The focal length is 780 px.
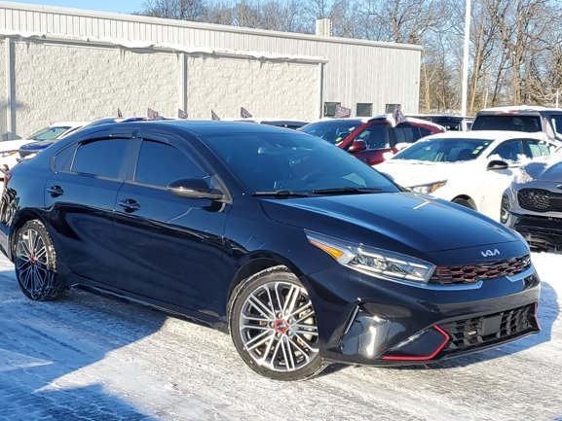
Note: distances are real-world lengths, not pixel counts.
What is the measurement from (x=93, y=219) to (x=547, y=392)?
11.5 feet

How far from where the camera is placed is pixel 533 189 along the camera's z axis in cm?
906

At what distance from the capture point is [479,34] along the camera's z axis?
191ft

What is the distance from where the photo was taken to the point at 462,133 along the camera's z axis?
39.5ft

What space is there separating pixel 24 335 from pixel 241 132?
2.16m

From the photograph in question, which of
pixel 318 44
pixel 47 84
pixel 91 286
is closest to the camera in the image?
pixel 91 286

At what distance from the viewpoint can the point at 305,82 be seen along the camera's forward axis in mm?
35348

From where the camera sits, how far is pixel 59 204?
639 centimetres

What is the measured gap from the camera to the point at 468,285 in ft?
14.7

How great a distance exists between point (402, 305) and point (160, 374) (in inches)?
62.2

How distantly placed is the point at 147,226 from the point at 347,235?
5.49ft

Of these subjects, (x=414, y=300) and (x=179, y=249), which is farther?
(x=179, y=249)

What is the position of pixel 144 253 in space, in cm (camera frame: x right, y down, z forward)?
(-98, 31, 559)

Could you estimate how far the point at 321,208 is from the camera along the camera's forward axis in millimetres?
4910

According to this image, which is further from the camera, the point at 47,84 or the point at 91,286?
the point at 47,84

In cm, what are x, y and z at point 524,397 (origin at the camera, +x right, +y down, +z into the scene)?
(142, 109, 455)

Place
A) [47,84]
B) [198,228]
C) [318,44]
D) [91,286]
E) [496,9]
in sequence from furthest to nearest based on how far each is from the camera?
1. [496,9]
2. [318,44]
3. [47,84]
4. [91,286]
5. [198,228]

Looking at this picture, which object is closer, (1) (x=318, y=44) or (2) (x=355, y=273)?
(2) (x=355, y=273)

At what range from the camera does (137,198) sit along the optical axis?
18.7 feet

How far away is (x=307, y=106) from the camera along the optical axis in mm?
35535

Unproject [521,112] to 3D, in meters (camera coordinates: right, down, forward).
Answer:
(4.83, -1.97, 15.65)

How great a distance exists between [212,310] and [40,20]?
27.5m

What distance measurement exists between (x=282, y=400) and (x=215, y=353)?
995 mm
